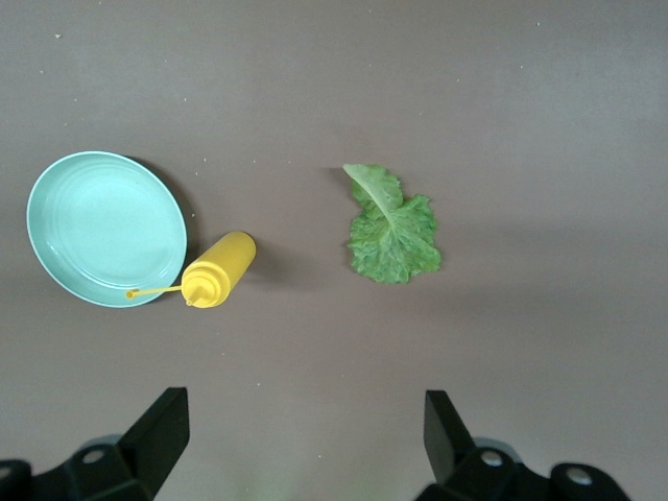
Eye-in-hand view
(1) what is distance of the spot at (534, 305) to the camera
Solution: I'd estimate 535 mm.
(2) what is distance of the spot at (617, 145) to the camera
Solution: I'd estimate 479 mm.
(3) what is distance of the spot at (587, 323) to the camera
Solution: I'd estimate 540 mm.
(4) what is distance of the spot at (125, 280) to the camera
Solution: I'd estimate 531 mm.
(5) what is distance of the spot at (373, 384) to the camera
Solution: I'd estimate 574 mm.
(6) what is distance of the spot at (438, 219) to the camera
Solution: I'd estimate 508 mm.
